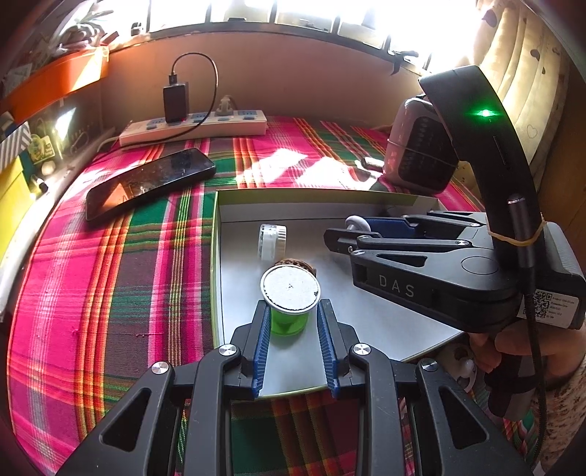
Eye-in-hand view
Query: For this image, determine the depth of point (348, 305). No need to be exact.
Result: 0.16 m from the camera.
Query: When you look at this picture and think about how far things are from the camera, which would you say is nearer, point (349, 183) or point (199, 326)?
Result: It looks like point (199, 326) is nearer.
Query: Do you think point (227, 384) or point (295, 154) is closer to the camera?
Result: The closer one is point (227, 384).
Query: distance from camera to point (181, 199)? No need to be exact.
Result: It's about 0.21 m away.
